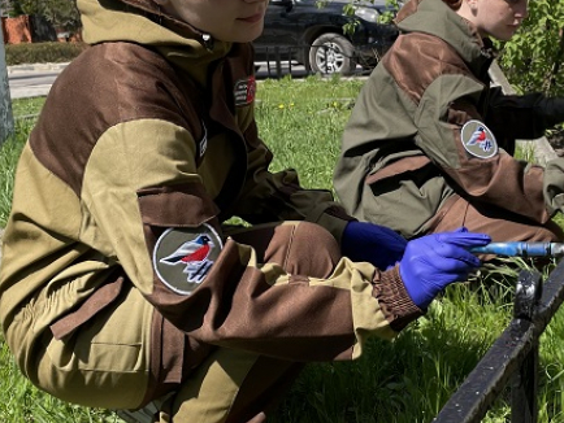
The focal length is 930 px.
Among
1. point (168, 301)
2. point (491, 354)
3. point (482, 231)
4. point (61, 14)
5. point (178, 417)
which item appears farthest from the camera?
point (61, 14)

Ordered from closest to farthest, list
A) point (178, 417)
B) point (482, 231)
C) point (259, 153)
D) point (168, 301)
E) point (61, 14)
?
1. point (168, 301)
2. point (178, 417)
3. point (259, 153)
4. point (482, 231)
5. point (61, 14)

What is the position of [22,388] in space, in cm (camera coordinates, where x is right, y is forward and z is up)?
(-75, 278, -52)

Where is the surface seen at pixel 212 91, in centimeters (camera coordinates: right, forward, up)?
(-16, 223, 29)

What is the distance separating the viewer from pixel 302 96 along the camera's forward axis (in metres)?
10.7

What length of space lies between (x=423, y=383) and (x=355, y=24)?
19.9 ft

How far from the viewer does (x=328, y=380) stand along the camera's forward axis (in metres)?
2.72

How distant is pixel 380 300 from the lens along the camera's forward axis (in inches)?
73.4

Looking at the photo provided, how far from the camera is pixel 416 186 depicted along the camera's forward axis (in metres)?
3.39

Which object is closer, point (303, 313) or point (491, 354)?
point (491, 354)

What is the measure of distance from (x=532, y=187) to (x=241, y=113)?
45.1 inches

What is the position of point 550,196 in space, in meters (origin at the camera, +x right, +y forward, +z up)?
(0.91, 3.12, 0.05)

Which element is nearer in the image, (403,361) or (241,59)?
(241,59)

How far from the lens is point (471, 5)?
134 inches

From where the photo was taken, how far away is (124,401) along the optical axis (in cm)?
222

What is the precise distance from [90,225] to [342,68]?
39.6 ft

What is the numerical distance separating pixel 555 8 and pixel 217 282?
492cm

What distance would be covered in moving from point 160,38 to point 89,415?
1.18 metres

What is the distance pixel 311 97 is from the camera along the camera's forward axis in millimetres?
10425

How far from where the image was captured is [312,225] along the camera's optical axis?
2364 mm

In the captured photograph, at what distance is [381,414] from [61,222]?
3.46 ft

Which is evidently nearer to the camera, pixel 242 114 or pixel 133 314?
pixel 133 314

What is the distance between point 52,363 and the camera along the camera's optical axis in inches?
84.8
